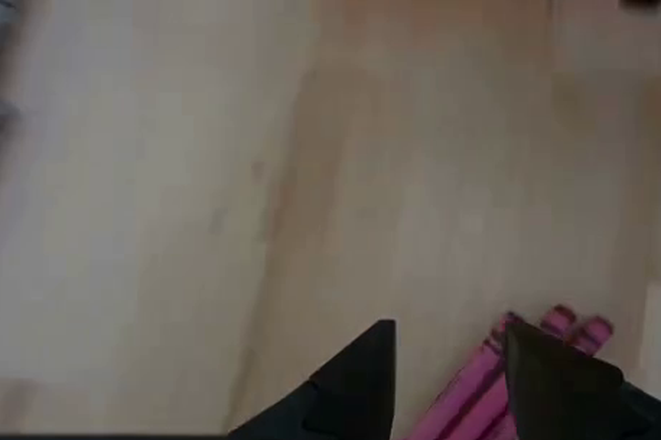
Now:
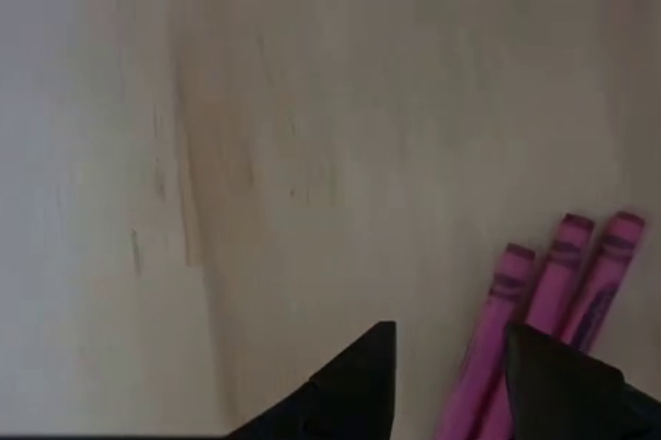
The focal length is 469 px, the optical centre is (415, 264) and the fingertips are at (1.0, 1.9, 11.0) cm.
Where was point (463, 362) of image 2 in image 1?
[442, 392]
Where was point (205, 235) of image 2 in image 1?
[279, 223]
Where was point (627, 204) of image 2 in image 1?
[603, 312]
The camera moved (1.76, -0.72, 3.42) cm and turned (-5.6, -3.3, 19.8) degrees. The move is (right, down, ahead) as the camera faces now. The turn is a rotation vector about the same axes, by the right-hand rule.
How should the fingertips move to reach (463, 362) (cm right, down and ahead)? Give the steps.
In image 1: (442, 392)
Lens distortion: small
With the camera's turn undone = (442, 392) rotated by (5.6, 3.3, -19.8) degrees = (501, 325)
Disparity in x = 501 − 463 = 38 px
Pixels from centre = 501 − 415 = 86 px
Depth = (focal length × move right − pixels from centre × move ahead) ÷ disparity = (469 × 1.76 − 86 × 3.42) ÷ 38 = (825.44 − 294.12) ÷ 38 = 531.32 ÷ 38 = 14.0 cm
Right of the camera = (x − centre x) × depth ÷ focal length = (463 − 415) × 14.0 ÷ 469 = 1.4 cm
Down from the camera = (y − centre y) × depth ÷ focal length = (362 − 264) × 14.0 ÷ 469 = 2.9 cm
From the fingertips = (right, down, depth) − fingertips = (1.4, 2.9, 14.0) − (1.0, 1.9, 11.0) = (0.4, 1.0, 3.0) cm
If I closed now, would that point be between the fingertips? no
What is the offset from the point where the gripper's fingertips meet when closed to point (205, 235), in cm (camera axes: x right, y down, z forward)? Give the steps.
In image 1: (279, 223)
Lens distortion: small
With the camera's turn undone = (279, 223) rotated by (5.6, 3.3, -19.8) degrees = (293, 222)
Disparity in x = 293 − 205 = 88 px
Pixels from centre = 293 − 415 = -122 px
Depth = (focal length × move right − pixels from centre × move ahead) ÷ disparity = (469 × 1.76 − (-122) × 3.42) ÷ 88 = (825.44 − (-417.24)) ÷ 88 = 1242.68 ÷ 88 = 14.1 cm
Right of the camera = (x − centre x) × depth ÷ focal length = (205 − 415) × 14.1 ÷ 469 = -6.3 cm
Down from the camera = (y − centre y) × depth ÷ focal length = (235 − 264) × 14.1 ÷ 469 = -0.9 cm
From the fingertips = (right, down, depth) − fingertips = (-6.3, -0.9, 14.1) − (1.0, 1.9, 11.0) = (-7.3, -2.8, 3.1) cm
If I closed now, would that point be between the fingertips? no
